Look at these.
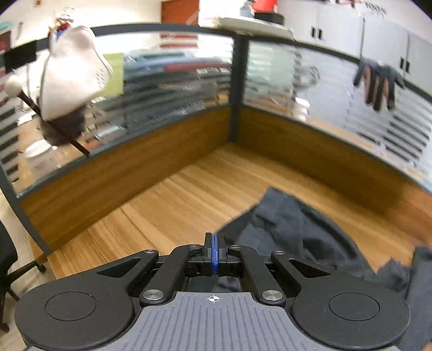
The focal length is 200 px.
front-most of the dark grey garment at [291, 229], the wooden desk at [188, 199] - The dark grey garment.
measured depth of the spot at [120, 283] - 6.2 cm.
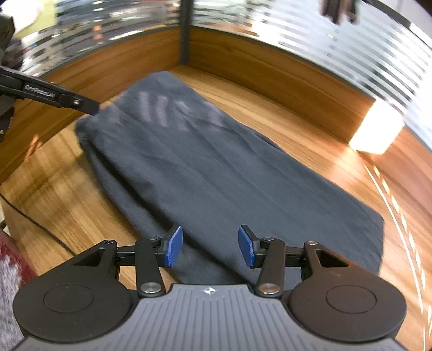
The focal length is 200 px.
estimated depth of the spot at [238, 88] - 50.7 cm.
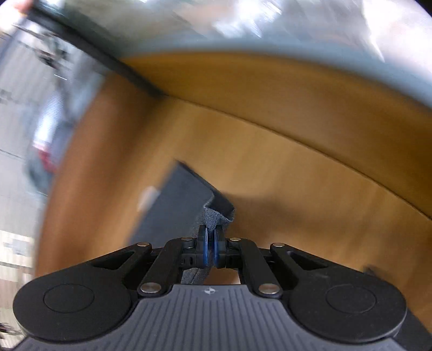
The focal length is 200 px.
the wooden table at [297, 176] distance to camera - 20.5 cm.
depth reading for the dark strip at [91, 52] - 22.7 cm.
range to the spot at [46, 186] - 30.8 cm.
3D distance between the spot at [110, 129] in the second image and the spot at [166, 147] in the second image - 9.6 cm.
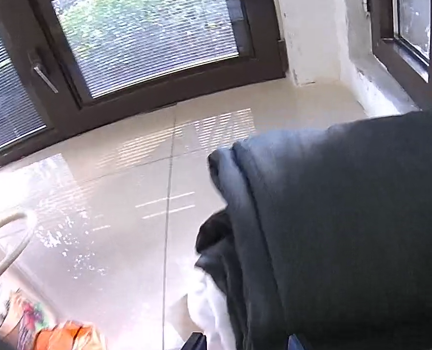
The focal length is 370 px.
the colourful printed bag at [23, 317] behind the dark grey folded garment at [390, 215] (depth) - 21.0 cm.
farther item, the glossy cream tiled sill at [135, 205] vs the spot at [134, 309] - The glossy cream tiled sill at [135, 205].
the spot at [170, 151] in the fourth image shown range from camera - 89.8 cm.
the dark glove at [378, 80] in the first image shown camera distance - 27.5 cm.
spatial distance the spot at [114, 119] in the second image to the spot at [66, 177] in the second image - 12.9 cm.
